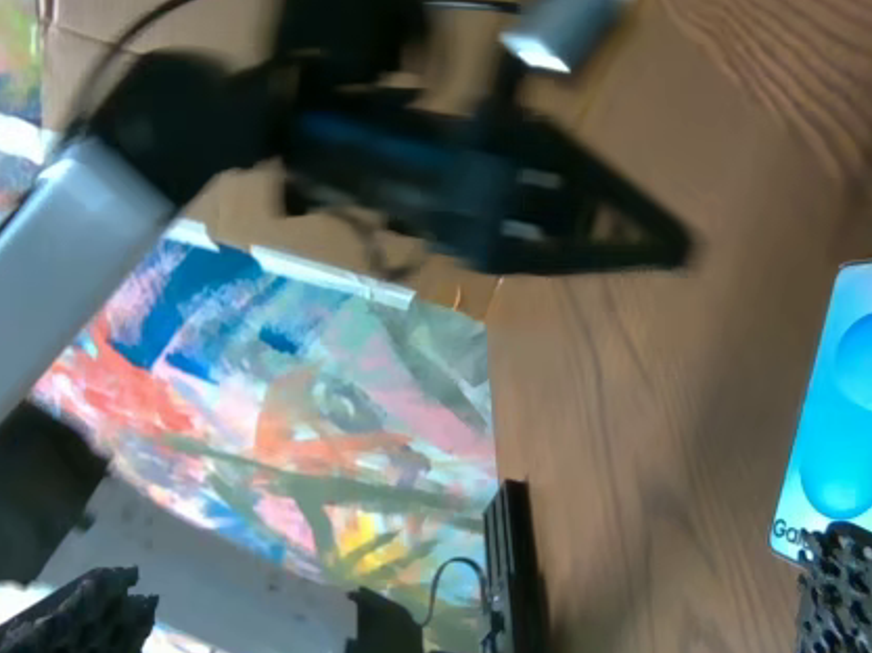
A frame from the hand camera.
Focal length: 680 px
The phone sideways from the fingers: how far?
(A) 0.178 meters to the right (B) 0.178 meters to the left
(A)
How far does the hand have to reach forward to get level with the phone?
(A) 0.022 meters (B) 0.089 meters (C) 0.178 meters (D) 0.045 meters
(C)
